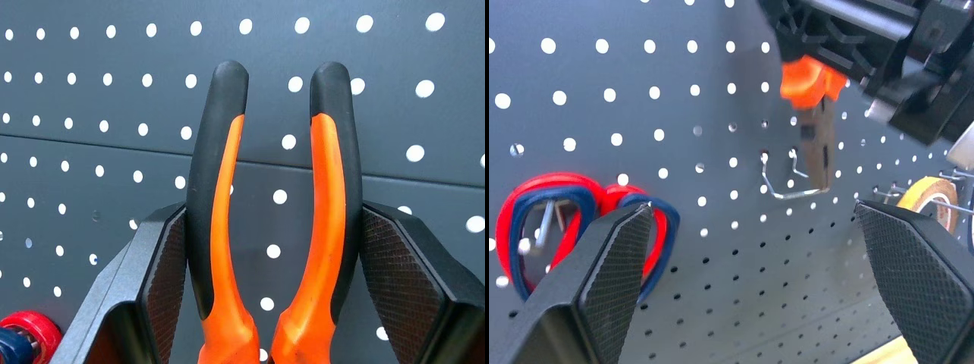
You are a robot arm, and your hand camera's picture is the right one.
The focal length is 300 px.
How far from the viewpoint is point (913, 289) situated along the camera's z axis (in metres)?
0.073

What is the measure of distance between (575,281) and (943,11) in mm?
126

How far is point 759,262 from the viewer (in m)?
0.250

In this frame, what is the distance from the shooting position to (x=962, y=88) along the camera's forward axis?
0.099 meters

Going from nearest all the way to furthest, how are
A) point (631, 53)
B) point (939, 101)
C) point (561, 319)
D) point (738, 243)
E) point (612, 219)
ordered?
point (561, 319) < point (612, 219) < point (939, 101) < point (631, 53) < point (738, 243)

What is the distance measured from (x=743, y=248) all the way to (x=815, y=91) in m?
0.141

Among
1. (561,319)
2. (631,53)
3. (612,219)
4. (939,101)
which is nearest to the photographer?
(561,319)

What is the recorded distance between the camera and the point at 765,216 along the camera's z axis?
0.235 m

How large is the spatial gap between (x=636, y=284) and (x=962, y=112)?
12.4 cm

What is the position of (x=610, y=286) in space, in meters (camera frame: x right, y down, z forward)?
(-0.028, 0.024, 0.069)

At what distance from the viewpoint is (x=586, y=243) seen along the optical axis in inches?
2.87

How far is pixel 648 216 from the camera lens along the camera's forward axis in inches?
3.80

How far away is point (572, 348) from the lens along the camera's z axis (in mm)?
59

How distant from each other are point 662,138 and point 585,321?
135 mm

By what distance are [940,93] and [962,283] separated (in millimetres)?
74

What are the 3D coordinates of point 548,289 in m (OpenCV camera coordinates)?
(-0.038, 0.022, 0.061)

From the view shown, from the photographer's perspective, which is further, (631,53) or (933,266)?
(631,53)

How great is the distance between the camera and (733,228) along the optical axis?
0.738 ft

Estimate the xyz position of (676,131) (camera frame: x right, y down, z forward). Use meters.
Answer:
(-0.033, -0.032, 0.184)

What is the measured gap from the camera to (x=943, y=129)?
0.361ft

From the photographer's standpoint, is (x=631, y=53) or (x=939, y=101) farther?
(x=631, y=53)

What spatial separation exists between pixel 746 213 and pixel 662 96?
0.342 feet
